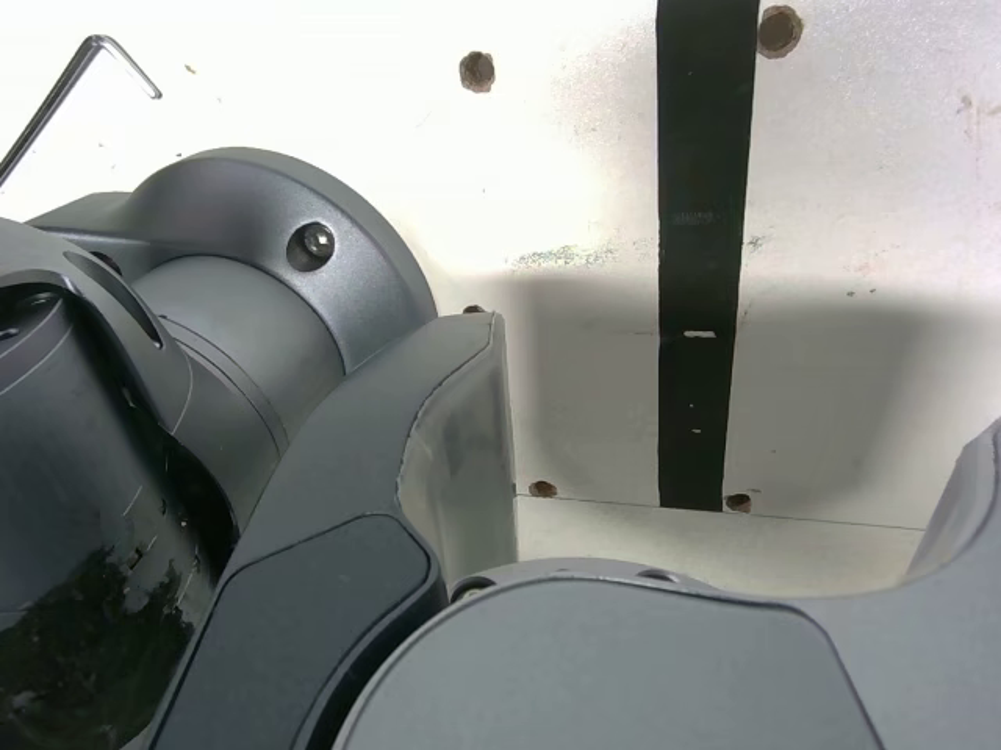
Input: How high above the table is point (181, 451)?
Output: ~0.081 m
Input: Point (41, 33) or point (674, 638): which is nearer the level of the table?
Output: point (41, 33)
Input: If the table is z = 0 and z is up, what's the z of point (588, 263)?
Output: ~0.000 m
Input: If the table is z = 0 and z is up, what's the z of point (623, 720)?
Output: ~0.125 m
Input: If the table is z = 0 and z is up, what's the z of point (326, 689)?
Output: ~0.125 m
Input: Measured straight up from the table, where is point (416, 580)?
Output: ~0.113 m
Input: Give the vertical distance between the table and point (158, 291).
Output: ~0.043 m
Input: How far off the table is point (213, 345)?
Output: ~0.054 m
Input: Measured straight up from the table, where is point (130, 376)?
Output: ~0.084 m
